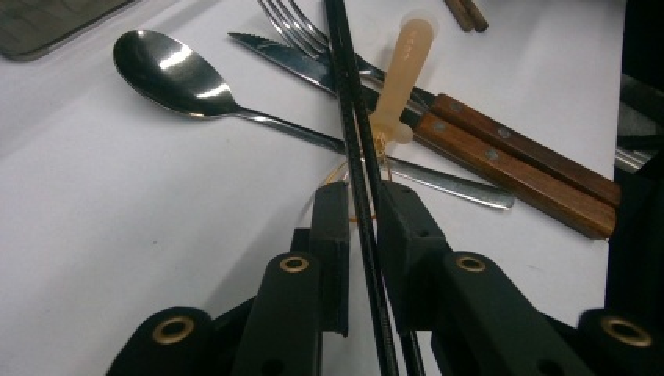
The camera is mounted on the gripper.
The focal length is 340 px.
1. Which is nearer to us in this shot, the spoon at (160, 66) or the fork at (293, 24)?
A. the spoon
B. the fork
A
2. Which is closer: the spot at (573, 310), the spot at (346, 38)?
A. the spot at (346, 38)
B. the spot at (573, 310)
B
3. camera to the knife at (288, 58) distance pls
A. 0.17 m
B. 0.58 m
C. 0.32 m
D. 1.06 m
A
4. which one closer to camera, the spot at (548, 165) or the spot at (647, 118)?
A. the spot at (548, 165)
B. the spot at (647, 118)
A
